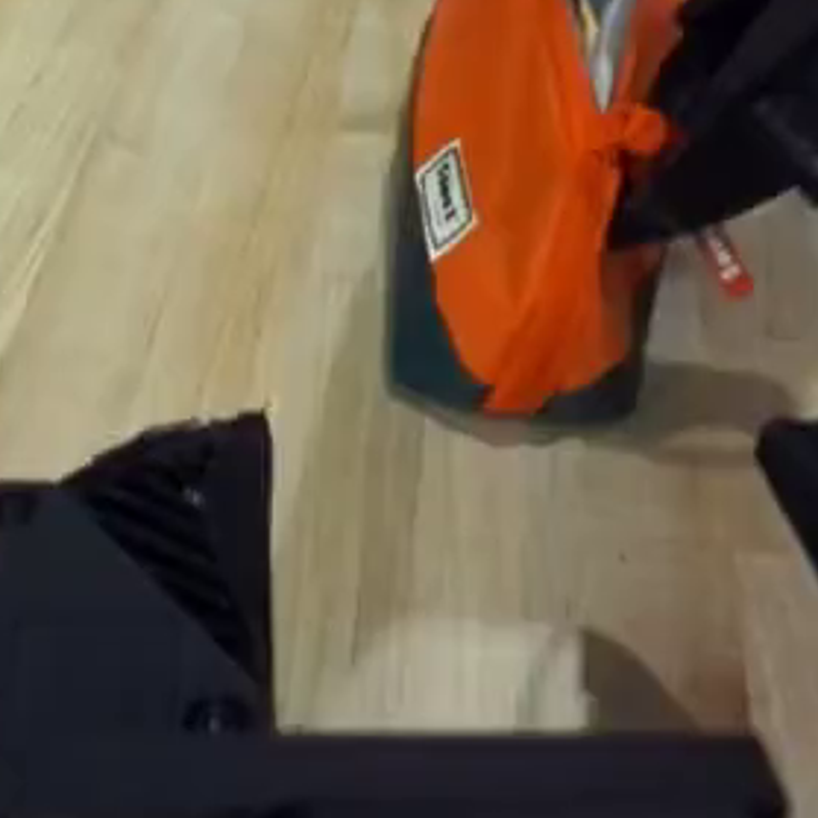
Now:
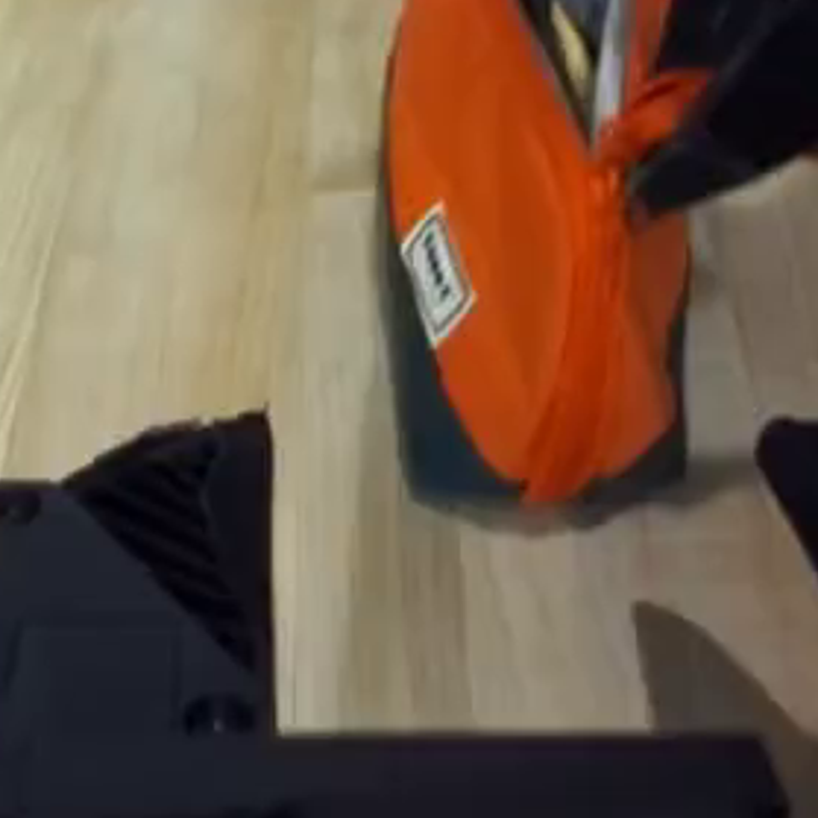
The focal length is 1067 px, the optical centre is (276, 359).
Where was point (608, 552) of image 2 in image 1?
[555, 463]
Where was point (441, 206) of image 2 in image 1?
[459, 143]
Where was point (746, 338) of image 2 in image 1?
[706, 311]
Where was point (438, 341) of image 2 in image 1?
[436, 256]
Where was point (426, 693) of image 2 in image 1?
[374, 551]
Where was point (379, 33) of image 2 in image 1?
[421, 5]
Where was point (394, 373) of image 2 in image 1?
[389, 287]
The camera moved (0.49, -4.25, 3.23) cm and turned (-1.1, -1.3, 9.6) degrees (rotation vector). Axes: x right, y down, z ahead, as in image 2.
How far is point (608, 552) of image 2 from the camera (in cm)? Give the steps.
In image 1: (555, 463)
Lens distortion: small
Corrected for the turn = (555, 463) rotated by (1.1, 1.3, -9.6) degrees = (592, 393)
Parallax in y = 393 − 552 = -159 px
Pixels from centre = 393 − 359 = 34 px
Depth = (focal length × move down − pixels from centre × move ahead) / parallax = (1067 × (-4.25) − 34 × 3.23) / (-159) = (-4534.75 − 109.82) / (-159) = -4644.57 / (-159) = 29.2 cm
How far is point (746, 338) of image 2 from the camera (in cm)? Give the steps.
In image 1: (706, 311)
Lens distortion: small
Corrected for the turn = (706, 311) rotated by (1.1, 1.3, -9.6) degrees = (719, 216)
Parallax in y = 216 − 338 = -122 px
Pixels from centre = 216 − 359 = -143 px
Depth = (focal length × move down − pixels from centre × move ahead) / parallax = (1067 × (-4.25) − (-143) × 3.23) / (-122) = (-4534.75 − (-461.89)) / (-122) = -4072.86 / (-122) = 33.4 cm
